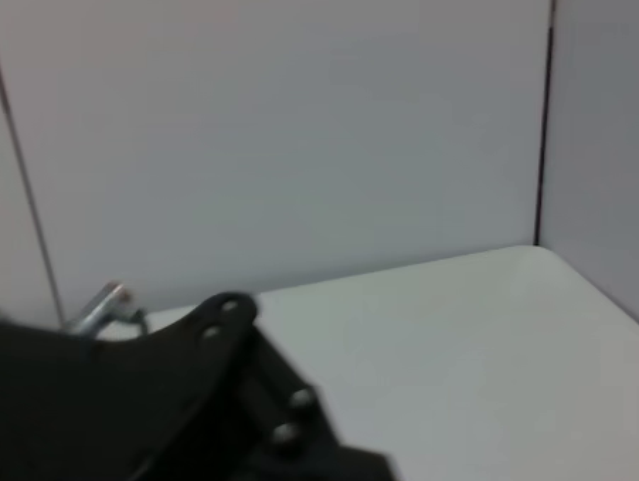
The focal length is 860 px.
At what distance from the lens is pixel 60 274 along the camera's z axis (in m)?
0.64

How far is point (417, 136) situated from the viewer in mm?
657

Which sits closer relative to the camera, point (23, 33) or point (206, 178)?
point (23, 33)

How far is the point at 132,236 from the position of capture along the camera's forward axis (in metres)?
0.64

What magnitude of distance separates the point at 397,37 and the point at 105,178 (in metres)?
0.23

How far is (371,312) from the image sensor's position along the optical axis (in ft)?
2.09

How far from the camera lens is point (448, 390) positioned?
54.6 cm

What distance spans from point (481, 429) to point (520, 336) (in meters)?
0.11

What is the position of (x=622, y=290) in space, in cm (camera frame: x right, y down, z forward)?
(21.9, 3.6, 61.8)

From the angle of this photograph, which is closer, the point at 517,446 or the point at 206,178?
the point at 517,446

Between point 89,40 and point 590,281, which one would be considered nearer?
point 89,40

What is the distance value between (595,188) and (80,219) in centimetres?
37.4

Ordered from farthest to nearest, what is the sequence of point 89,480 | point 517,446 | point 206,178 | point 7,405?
1. point 206,178
2. point 517,446
3. point 7,405
4. point 89,480

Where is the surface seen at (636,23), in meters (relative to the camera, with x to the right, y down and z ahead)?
(0.200, -0.136, 0.546)

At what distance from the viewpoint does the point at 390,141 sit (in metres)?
0.65

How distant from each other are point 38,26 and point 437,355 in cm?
33.7

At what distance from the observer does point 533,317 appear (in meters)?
0.62

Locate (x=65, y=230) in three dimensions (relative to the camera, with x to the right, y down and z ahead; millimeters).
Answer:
(-183, -7, 627)

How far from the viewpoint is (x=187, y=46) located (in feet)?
1.93

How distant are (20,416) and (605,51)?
0.51m

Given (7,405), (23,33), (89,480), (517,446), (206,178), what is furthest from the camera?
(206,178)

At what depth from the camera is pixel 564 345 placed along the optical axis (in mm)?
583

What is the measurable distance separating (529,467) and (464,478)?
0.04 metres
